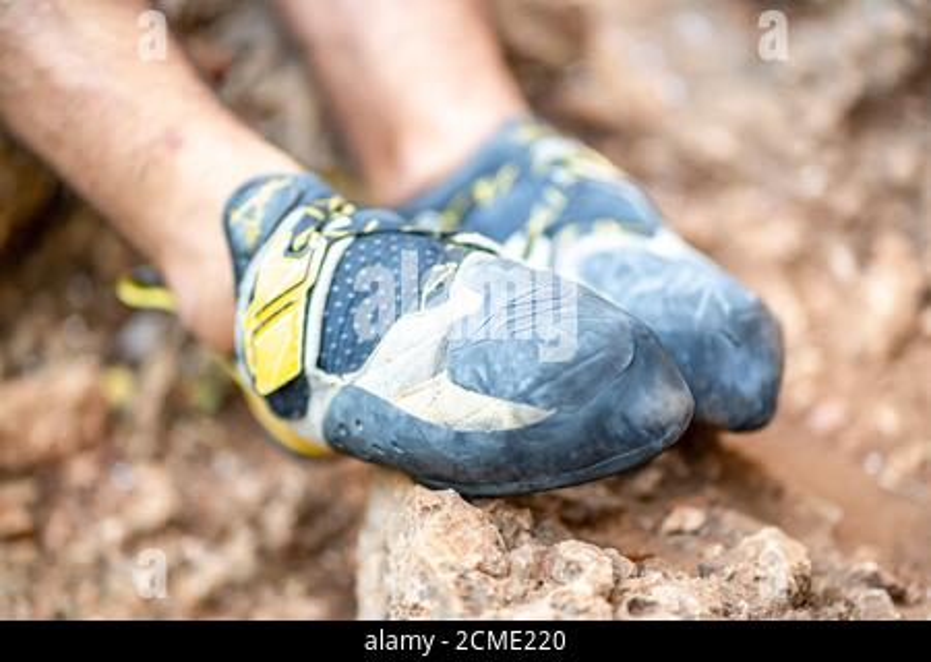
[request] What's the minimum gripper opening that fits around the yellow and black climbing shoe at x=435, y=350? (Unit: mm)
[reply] About 99 mm
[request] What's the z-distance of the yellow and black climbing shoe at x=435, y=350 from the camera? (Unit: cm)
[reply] About 71.2 cm
